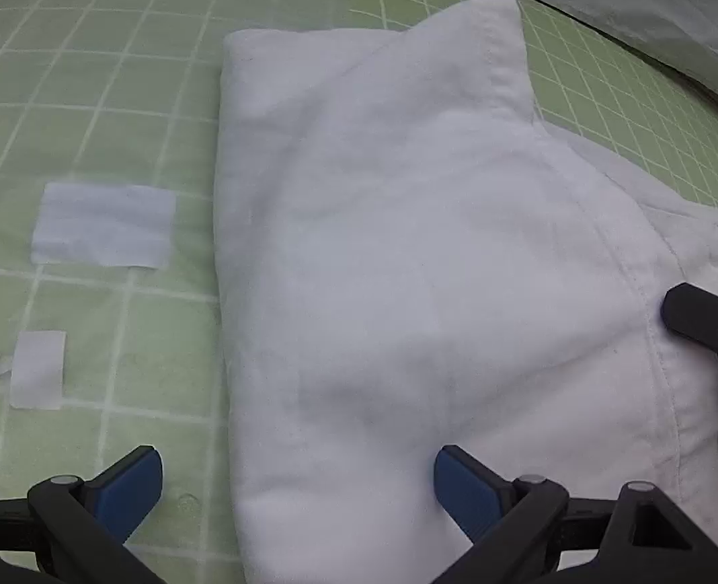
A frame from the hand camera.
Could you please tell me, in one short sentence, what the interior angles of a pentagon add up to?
The interior angles of a pentagon add up to 540 degrees.
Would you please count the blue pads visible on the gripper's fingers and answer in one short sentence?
There are two blue pads visible on the gripper's fingers.
Say the depth of the green grid mat at pixel (30, 116). Reply in plain English.
In this image, the depth of the green grid mat at pixel (30, 116) is roughly 19.6 centimetres.
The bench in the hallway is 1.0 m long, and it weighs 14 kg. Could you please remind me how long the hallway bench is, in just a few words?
1.0 m long
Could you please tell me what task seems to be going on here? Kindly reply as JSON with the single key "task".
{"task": "folding a white garment"}
Less than 30 centimetres between the lens and the white garment at pixel (407, 277)? Yes or no?
yes
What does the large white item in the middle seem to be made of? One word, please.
Fabric
